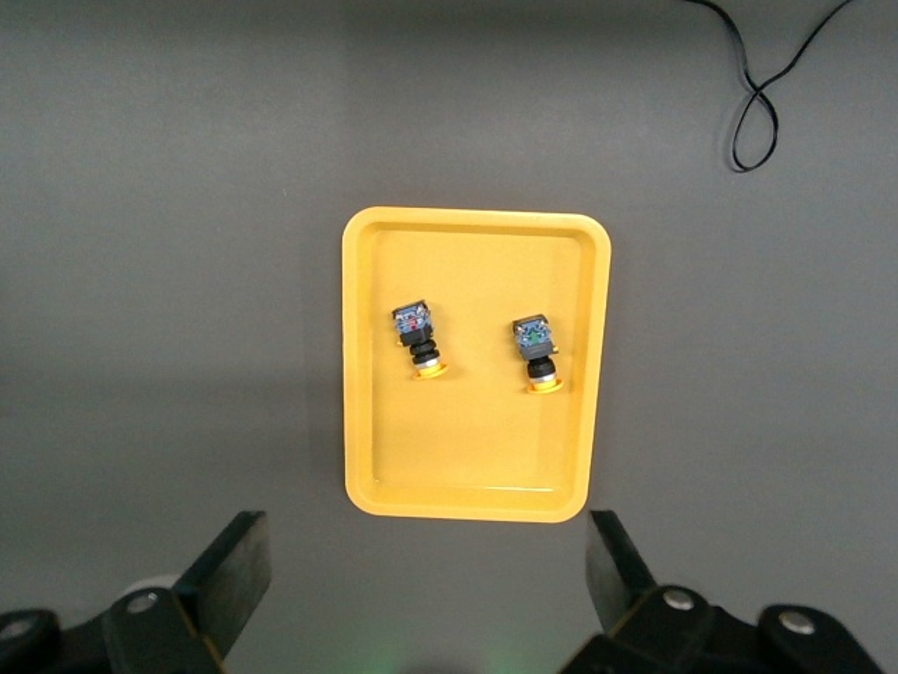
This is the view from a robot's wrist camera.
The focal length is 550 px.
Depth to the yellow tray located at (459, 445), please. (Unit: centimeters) 61.0
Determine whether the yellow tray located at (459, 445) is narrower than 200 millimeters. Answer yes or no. no
